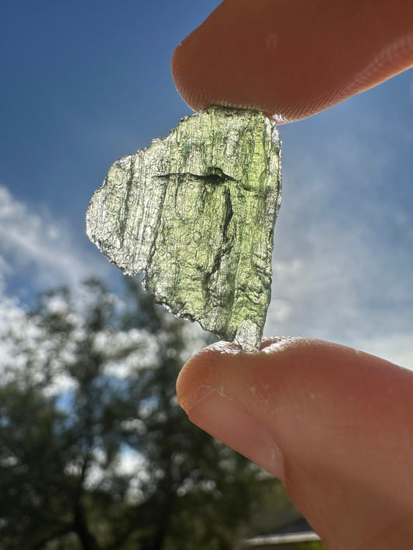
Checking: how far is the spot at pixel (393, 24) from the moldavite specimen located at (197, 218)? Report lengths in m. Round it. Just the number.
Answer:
0.03
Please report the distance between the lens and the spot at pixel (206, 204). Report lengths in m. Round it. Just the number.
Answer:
0.09
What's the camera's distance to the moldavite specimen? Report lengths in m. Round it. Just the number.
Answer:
0.09
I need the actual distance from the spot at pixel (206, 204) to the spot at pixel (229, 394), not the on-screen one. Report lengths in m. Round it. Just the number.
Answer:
0.03
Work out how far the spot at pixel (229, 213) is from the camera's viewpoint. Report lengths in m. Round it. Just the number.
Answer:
0.09
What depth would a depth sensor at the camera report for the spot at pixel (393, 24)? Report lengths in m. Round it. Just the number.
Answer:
0.08
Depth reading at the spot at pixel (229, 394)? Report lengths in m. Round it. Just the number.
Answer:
0.07
